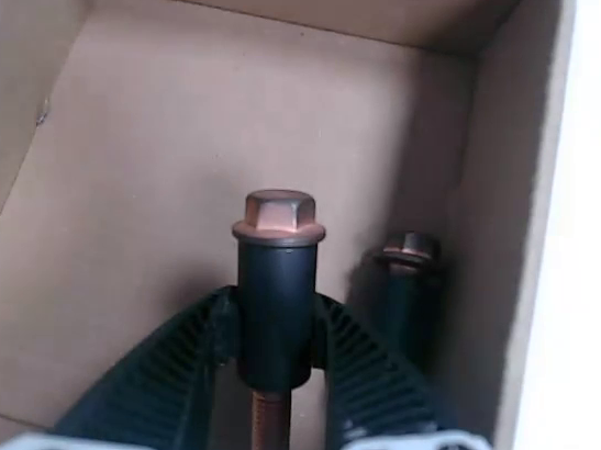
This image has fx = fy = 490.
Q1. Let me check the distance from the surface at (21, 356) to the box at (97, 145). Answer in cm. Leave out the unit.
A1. 8.8

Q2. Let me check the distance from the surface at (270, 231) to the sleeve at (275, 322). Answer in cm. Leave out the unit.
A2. 2.3

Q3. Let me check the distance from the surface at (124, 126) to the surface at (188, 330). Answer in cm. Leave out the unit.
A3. 12.2

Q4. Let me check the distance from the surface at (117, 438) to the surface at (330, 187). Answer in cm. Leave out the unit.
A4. 13.7

